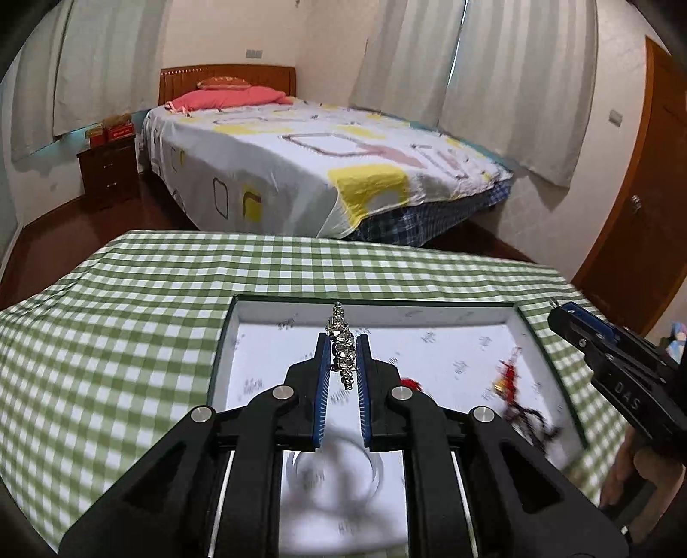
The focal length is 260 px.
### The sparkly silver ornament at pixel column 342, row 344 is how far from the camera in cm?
13.2

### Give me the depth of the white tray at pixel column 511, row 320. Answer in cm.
28.9

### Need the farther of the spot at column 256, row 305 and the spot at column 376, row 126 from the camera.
spot at column 376, row 126

